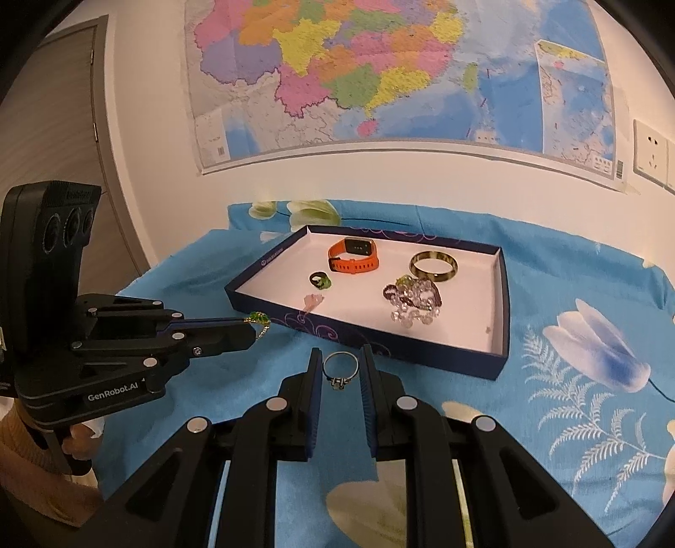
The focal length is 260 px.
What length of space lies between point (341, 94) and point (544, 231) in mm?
386

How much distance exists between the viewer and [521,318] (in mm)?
219

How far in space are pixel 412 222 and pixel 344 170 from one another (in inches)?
6.06

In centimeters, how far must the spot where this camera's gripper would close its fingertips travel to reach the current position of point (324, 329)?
10.4

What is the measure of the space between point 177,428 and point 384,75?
0.506 m

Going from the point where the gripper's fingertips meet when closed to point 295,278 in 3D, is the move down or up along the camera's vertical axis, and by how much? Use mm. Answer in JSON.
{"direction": "up", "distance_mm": 54}

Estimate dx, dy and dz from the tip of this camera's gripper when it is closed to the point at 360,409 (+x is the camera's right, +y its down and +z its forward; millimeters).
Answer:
(15, 52, 49)

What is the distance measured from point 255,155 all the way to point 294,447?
22.53 inches

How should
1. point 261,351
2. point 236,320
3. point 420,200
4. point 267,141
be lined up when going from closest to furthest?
point 236,320 → point 261,351 → point 420,200 → point 267,141

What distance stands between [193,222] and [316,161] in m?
0.553

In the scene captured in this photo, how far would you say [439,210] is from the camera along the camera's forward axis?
1.212 feet

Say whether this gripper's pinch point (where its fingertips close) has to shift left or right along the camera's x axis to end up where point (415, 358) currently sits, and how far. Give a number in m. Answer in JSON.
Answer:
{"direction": "right", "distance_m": 0.061}

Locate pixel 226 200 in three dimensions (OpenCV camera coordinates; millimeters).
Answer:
(-299, -243, 614)

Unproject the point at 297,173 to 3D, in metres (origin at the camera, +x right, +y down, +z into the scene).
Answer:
(-0.083, -0.234, 0.471)

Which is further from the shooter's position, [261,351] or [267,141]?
[267,141]

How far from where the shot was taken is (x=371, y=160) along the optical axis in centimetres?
38.8

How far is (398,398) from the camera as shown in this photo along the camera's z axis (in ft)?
0.259

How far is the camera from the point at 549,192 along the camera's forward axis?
0.871 feet

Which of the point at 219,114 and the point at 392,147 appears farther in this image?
the point at 219,114

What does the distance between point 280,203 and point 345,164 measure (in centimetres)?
17.2

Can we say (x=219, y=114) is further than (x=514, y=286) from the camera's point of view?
Yes

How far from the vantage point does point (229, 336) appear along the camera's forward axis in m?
0.142

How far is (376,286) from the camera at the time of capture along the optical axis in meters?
0.297

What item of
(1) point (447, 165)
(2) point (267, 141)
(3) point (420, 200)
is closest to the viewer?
(1) point (447, 165)

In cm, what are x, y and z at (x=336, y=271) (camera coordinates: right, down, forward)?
(-0.3, -2.6, 33.4)

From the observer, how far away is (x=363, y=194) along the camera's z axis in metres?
0.431

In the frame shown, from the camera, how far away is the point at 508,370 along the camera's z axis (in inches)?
7.01
